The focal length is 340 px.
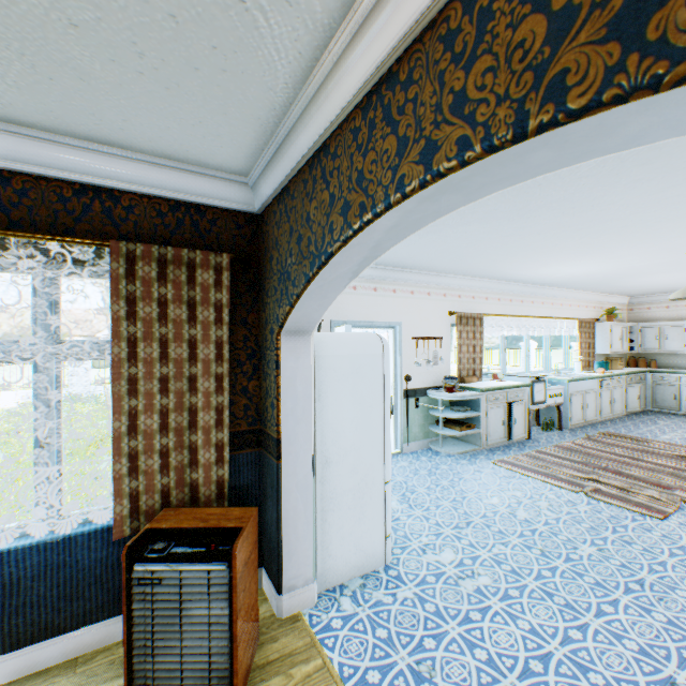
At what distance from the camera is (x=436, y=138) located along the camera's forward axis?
1.08 meters

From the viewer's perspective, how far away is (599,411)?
8039mm

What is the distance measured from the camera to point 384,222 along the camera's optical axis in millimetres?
1438

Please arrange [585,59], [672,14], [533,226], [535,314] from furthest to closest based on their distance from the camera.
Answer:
1. [535,314]
2. [533,226]
3. [585,59]
4. [672,14]

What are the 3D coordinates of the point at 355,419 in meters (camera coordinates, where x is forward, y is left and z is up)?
(2.86, -0.10, -0.64)

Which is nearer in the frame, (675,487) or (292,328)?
(292,328)

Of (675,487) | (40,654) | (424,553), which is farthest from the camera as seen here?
(675,487)

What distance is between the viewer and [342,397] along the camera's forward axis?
280 cm

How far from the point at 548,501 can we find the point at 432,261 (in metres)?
3.57

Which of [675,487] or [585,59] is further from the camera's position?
[675,487]

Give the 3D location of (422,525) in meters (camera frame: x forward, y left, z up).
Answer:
(3.65, -0.85, -1.94)

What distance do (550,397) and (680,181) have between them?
5.25 m

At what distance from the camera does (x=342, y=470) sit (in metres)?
2.80

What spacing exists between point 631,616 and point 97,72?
456 centimetres

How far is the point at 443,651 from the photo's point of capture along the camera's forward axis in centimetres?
217

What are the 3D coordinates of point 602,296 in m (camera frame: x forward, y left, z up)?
(9.41, -7.13, 1.28)

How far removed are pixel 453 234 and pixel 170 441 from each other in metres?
3.54

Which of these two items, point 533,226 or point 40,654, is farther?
point 533,226

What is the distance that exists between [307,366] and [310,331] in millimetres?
256

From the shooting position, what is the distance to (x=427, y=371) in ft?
20.7

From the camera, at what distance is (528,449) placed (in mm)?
6141

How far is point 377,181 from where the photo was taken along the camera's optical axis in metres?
1.36

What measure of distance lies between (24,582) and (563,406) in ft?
28.2
